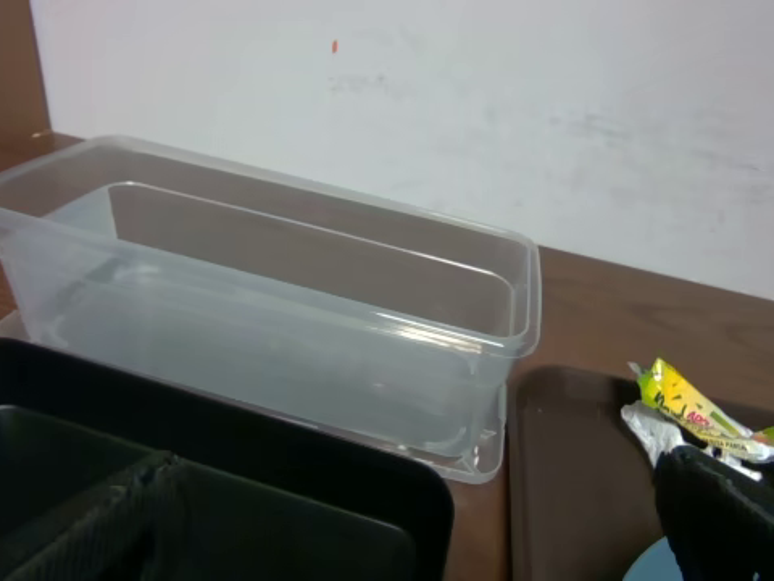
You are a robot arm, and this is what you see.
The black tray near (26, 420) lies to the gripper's left.
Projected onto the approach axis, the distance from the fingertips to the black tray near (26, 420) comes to 155 mm.
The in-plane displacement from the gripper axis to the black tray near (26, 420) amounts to 218 mm left and 118 mm down.
